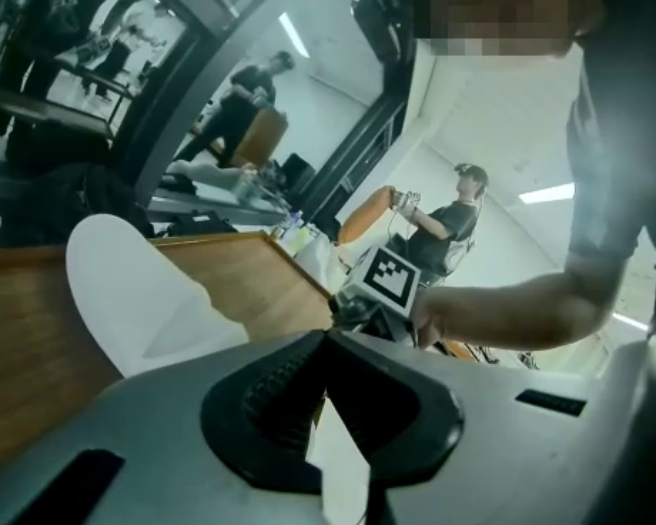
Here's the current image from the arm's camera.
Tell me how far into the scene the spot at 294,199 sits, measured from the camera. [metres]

Close to 2.153 m.

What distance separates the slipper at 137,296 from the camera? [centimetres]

I'd estimate 16.1 cm.

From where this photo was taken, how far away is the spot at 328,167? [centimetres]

Maybe 202.1 cm.

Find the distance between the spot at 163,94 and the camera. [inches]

Depth: 15.2 in.

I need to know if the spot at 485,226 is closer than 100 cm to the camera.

No.

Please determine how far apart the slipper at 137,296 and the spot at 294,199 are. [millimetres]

Just about 2118 mm.

